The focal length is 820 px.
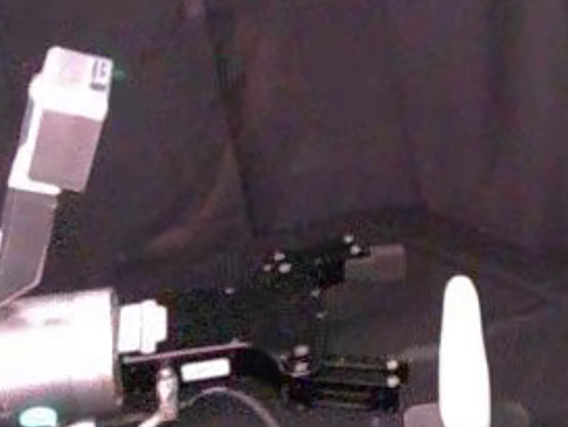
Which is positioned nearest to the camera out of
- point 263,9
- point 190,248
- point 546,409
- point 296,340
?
point 296,340

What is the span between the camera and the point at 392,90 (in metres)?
0.89

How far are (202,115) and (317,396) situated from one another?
0.50m

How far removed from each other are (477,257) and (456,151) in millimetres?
202

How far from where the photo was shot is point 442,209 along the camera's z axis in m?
0.94

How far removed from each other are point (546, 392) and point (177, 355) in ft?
0.80

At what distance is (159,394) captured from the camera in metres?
0.40

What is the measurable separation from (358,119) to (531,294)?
321 millimetres

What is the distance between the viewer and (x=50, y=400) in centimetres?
40.1

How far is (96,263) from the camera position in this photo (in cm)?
86.9

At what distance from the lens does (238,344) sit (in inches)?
16.05

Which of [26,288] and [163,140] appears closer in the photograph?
[26,288]

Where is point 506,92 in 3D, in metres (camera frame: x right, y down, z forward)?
(0.249, -0.134, 0.888)

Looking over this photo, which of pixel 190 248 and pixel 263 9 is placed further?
pixel 190 248

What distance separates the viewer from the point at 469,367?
15.2 cm

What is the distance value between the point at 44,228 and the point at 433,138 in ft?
2.03

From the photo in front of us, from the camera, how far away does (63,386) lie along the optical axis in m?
0.40

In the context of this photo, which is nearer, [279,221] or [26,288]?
[26,288]

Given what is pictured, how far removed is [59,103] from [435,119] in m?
0.64

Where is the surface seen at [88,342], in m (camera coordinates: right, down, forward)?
(-0.087, 0.058, 0.400)

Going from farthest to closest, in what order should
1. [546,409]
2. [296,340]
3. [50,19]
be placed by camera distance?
[50,19] → [546,409] → [296,340]

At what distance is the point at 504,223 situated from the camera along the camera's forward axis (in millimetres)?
937

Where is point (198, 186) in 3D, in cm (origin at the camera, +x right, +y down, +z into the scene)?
(-8.6, -3.0, 87.6)
